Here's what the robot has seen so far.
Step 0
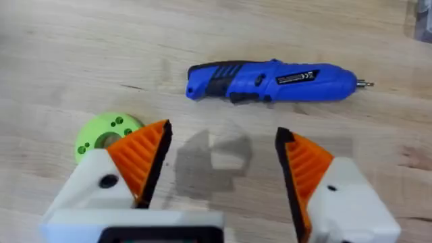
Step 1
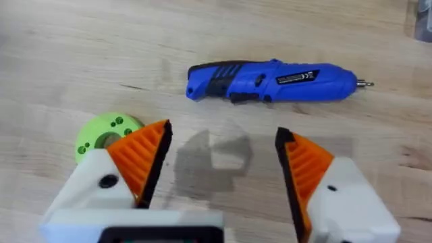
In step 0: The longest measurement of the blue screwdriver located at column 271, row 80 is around 19.8 centimetres.
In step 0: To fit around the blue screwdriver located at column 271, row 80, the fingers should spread 4.9 centimetres.
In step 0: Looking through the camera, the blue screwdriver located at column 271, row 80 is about 28.5 centimetres away.
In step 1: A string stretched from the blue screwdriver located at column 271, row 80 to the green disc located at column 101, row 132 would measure 21.5 centimetres.
